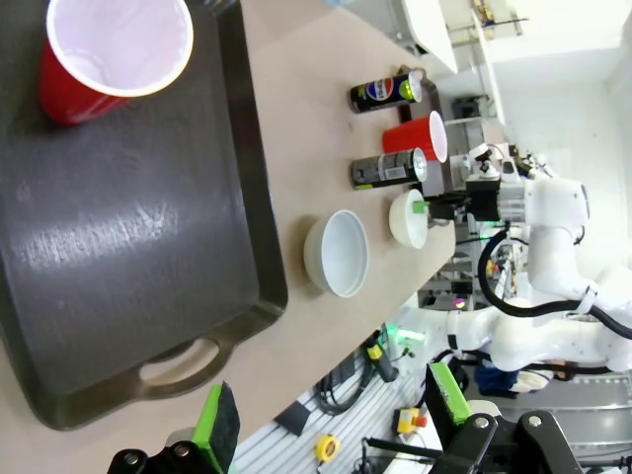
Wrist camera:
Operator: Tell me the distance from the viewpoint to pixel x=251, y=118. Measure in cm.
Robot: approx. 36.3 cm
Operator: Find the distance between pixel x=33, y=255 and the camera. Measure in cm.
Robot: approx. 21.0 cm
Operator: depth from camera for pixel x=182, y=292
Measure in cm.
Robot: approx. 32.3 cm
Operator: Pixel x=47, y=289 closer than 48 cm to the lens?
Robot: yes
